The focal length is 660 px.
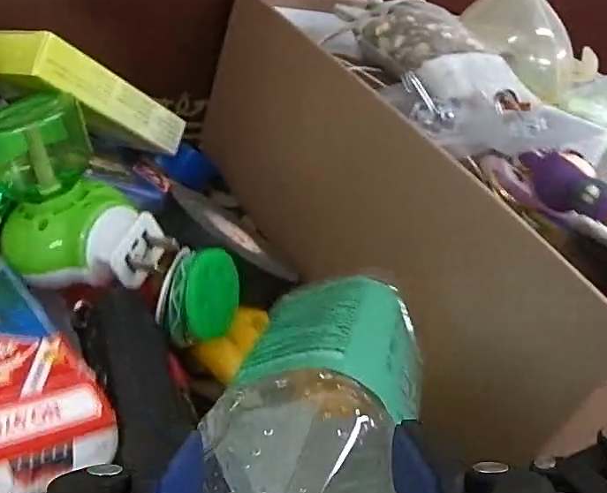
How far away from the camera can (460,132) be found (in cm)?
29.9

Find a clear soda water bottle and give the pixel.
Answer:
[322,392]

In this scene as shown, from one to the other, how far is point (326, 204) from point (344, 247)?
0.025 meters

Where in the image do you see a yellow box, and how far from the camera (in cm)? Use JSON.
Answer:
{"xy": [73, 73], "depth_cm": 27.4}

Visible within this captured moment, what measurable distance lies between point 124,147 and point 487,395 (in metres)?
0.226

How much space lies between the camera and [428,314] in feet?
0.917

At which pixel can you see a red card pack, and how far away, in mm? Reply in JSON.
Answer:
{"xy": [3, 385], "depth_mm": 199}

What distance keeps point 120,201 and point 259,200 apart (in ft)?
0.424

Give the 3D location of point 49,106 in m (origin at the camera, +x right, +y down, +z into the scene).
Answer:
(-0.105, -0.059, 0.256)

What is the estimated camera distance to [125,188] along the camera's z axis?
1.071 ft

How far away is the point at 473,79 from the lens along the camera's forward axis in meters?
0.323

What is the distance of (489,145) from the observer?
294 millimetres

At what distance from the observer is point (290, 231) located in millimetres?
364

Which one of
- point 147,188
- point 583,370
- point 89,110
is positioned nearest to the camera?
point 583,370

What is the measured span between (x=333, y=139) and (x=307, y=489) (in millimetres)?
209

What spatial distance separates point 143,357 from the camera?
0.752ft

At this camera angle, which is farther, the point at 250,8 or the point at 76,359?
the point at 250,8

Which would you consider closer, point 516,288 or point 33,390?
point 33,390

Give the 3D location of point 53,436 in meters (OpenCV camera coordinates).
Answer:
(-0.079, 0.060, 0.192)

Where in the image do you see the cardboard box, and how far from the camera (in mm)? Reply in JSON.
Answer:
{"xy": [402, 234], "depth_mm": 287}

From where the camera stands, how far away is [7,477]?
17.8 cm
